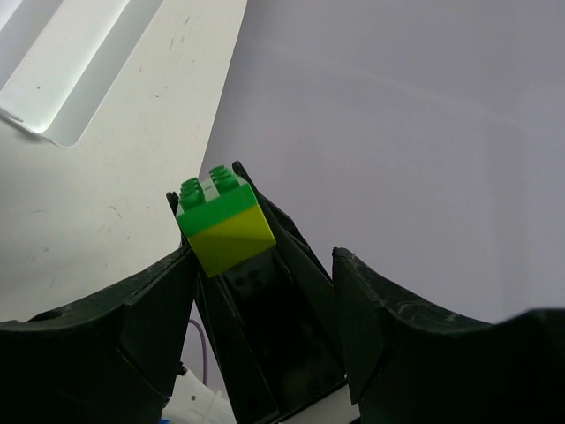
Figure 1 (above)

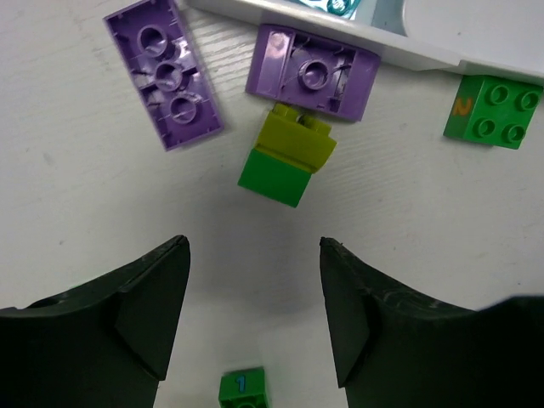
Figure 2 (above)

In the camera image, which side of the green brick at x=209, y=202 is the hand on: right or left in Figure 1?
right
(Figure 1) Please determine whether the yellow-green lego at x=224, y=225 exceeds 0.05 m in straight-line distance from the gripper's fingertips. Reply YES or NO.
NO
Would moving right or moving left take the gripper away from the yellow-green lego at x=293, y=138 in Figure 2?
left
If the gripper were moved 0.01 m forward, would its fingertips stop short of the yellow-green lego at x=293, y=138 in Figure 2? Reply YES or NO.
YES
